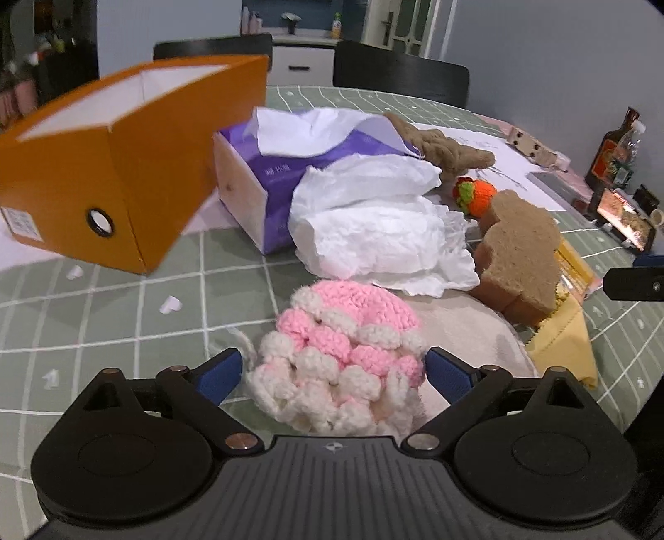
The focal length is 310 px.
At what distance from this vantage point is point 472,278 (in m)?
0.20

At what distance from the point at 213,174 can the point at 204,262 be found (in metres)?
0.10

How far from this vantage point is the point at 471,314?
20.1 centimetres

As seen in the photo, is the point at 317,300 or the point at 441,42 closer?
the point at 317,300

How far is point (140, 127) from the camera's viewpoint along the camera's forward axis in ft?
0.46

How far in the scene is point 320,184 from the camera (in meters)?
0.18

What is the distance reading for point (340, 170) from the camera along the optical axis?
18.8 centimetres

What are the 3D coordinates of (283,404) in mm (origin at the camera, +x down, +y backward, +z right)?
(51, -117, -21)

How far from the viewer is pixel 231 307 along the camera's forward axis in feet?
0.63

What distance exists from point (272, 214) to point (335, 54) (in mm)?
731

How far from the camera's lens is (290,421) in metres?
0.12

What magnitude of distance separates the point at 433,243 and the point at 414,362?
107 millimetres

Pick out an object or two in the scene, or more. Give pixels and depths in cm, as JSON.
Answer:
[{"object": "open orange box", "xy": [120, 166], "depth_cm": 13.7}, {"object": "purple tissue box", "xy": [291, 166], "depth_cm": 18.0}, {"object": "beige cloth", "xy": [469, 337], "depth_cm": 19.0}]

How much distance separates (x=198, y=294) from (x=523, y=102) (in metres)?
1.01

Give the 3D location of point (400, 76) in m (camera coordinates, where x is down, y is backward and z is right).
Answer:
(-0.534, -0.683, 0.174)

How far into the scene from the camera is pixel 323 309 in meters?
0.15

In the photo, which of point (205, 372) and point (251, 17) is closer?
point (205, 372)
